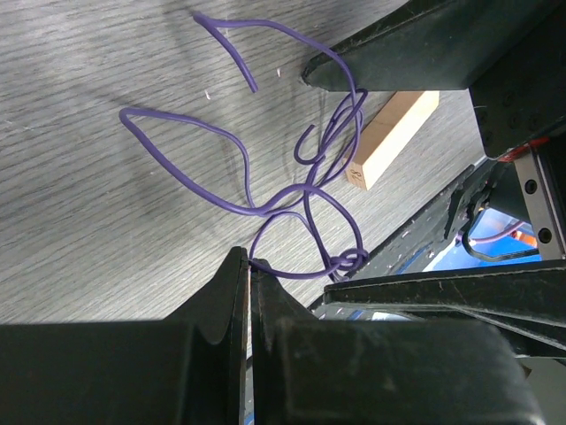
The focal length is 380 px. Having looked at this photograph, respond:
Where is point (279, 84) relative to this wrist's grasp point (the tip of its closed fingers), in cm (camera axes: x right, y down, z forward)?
(1.2, -7.0, 0.5)

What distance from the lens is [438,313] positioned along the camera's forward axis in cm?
12.3

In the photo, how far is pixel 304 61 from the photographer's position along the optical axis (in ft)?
0.522

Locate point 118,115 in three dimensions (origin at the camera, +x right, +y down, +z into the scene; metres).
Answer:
(-0.049, -0.029, 0.111)

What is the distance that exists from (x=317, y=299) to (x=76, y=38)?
23.2cm

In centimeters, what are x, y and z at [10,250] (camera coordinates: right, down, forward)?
(-7.9, 1.1, 10.4)

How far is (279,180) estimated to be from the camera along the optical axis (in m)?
0.183

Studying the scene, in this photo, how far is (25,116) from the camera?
0.093m

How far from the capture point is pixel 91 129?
10.7cm

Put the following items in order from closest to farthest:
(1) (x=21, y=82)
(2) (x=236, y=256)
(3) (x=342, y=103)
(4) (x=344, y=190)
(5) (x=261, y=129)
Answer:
(1) (x=21, y=82) < (2) (x=236, y=256) < (5) (x=261, y=129) < (3) (x=342, y=103) < (4) (x=344, y=190)

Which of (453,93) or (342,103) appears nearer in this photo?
(342,103)

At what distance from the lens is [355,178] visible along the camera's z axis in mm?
224

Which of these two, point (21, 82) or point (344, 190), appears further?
point (344, 190)

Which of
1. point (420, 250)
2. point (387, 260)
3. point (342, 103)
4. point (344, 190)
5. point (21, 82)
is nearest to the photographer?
point (21, 82)

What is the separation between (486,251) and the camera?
734 millimetres

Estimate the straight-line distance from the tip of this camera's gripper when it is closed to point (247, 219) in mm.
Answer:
34

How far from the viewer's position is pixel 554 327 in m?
0.122

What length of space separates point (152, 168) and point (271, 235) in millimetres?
85

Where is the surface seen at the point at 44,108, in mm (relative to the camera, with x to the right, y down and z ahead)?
(-62, -27, 95)

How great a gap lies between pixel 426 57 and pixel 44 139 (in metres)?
0.138

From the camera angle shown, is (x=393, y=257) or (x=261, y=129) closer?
(x=261, y=129)

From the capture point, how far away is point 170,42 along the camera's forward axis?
113 mm

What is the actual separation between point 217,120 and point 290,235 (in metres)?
0.091

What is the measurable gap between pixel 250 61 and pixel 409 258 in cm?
31.4

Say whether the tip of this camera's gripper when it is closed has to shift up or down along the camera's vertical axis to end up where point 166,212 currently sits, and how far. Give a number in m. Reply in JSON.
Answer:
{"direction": "up", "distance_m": 0.019}

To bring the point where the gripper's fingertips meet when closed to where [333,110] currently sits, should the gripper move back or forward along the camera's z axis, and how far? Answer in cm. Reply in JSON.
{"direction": "forward", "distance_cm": 4.1}
